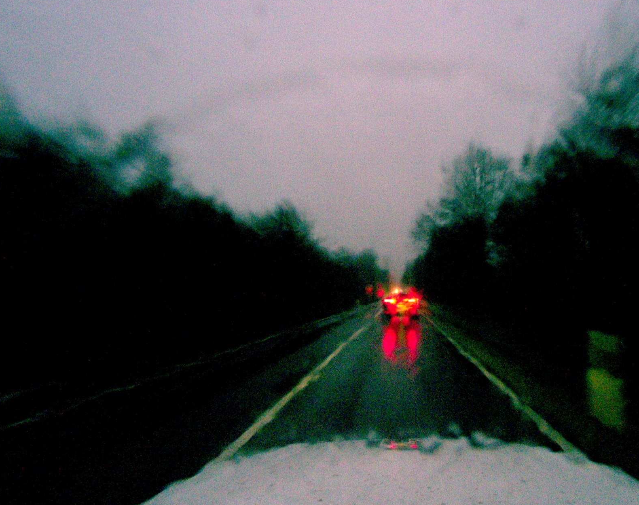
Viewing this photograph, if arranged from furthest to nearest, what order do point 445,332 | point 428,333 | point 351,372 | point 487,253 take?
point 487,253, point 428,333, point 445,332, point 351,372

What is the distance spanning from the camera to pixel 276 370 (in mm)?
8075

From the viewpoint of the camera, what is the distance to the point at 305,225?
44.2 meters

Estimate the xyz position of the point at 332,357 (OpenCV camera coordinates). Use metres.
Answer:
(0.29, 2.43, 9.17)

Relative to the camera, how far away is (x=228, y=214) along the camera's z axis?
27.1 meters

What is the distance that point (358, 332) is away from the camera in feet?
48.9

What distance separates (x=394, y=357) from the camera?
63.0ft

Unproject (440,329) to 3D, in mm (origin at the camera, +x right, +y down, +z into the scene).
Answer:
(4861, 3052, 15154)

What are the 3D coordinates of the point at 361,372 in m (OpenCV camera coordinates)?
(0.80, 2.29, 7.42)

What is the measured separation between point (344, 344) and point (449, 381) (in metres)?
5.74

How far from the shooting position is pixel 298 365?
28.3ft

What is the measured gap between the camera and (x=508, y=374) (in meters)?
6.66

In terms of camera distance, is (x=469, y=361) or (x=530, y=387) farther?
(x=469, y=361)

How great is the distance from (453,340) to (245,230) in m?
27.0

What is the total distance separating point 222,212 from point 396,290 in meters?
12.7

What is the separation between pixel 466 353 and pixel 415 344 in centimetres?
1033

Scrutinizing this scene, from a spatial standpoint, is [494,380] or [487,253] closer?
[494,380]

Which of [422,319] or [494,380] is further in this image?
[422,319]

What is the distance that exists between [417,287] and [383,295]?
178cm

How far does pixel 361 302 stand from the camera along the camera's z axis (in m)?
54.1

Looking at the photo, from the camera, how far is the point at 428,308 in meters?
19.3

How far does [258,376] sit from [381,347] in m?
12.9

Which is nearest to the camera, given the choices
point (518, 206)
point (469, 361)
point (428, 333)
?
point (469, 361)
